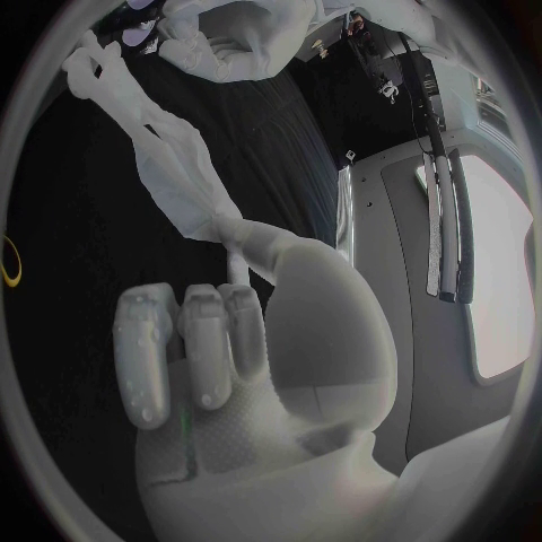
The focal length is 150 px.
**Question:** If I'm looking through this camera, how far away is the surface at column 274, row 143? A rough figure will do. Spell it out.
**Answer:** one hundred two centimetres

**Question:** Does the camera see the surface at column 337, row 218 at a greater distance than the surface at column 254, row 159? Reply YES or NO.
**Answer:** YES

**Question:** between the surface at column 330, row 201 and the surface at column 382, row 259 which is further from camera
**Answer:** the surface at column 330, row 201

